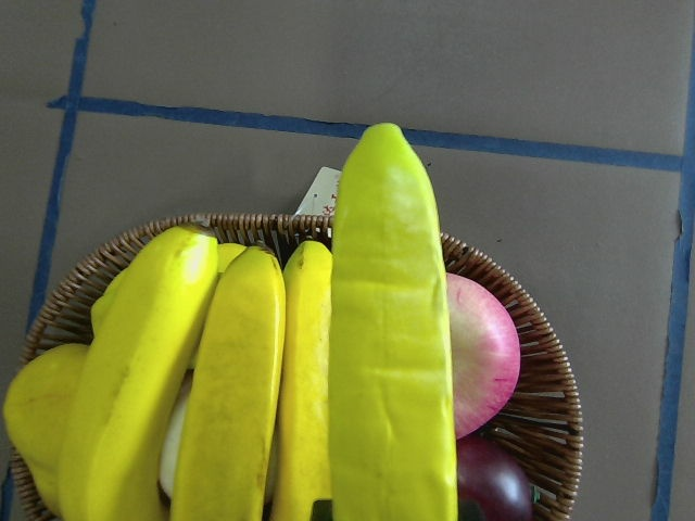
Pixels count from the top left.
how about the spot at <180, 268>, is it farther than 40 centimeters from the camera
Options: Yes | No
No
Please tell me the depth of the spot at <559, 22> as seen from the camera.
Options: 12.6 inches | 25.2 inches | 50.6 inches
12.6 inches
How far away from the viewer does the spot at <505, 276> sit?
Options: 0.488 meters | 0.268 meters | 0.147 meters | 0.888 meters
0.268 meters
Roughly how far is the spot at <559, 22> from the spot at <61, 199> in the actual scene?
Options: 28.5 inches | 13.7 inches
13.7 inches
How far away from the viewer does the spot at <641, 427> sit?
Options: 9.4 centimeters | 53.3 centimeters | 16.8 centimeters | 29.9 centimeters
29.9 centimeters
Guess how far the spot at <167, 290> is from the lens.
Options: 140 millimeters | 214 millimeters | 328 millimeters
214 millimeters
